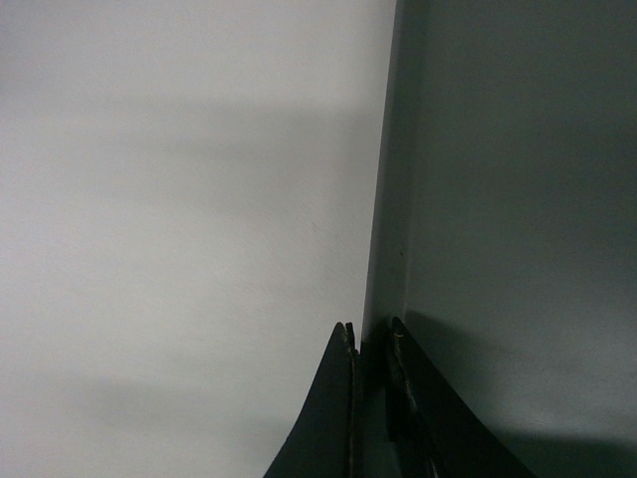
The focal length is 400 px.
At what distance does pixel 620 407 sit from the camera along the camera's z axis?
0.09 meters

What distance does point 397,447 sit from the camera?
0.09 m

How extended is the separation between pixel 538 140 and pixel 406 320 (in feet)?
0.20

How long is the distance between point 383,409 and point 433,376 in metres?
0.02

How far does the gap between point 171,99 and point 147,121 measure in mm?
12

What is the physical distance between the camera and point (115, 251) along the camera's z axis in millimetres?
137

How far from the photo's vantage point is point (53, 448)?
0.13 m

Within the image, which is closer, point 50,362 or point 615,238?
point 615,238

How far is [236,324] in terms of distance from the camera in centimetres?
12.4

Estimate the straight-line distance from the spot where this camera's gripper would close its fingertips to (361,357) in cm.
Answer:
1.0

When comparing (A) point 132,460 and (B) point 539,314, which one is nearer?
(B) point 539,314

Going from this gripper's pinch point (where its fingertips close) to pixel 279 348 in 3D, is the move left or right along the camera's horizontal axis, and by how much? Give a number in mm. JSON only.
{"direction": "left", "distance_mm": 24}

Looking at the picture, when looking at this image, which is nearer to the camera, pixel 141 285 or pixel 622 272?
pixel 622 272

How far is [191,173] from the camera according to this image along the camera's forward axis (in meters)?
0.14

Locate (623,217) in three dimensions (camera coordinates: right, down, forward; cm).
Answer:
(7.6, -0.7, 10.2)

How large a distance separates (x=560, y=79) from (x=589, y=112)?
1.2 cm

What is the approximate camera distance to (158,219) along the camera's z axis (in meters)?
0.14

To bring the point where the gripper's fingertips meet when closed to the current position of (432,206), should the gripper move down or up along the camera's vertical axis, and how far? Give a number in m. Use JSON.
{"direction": "up", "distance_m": 0.033}

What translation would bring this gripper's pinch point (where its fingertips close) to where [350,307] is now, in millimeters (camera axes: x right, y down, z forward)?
(-2, -4, 22)

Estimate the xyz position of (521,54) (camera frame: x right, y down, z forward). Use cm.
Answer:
(5.5, -5.4, 11.3)

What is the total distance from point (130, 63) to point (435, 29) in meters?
0.11

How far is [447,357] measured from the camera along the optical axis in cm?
10.1

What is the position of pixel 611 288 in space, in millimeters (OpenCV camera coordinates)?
(71, 11, 99)

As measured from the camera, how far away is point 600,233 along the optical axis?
10.2 centimetres
